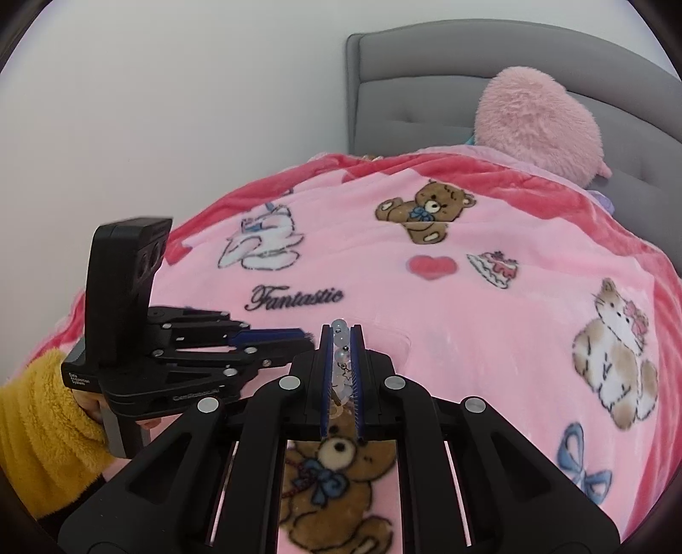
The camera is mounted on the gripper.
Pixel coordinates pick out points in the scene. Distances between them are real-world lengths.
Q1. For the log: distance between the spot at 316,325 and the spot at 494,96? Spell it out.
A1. Twenty-eight inches

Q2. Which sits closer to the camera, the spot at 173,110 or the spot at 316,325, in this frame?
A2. The spot at 316,325

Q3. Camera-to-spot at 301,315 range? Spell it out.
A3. Fifteen inches

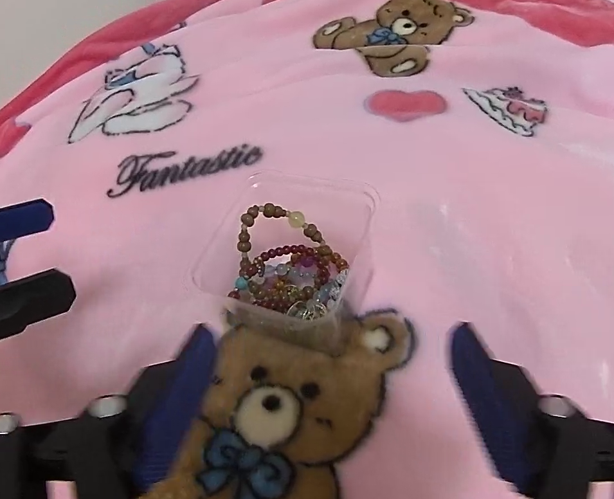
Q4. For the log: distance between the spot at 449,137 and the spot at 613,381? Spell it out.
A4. Ten inches

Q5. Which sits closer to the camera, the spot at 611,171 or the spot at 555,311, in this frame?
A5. The spot at 555,311

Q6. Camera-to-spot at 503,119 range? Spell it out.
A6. Fourteen inches

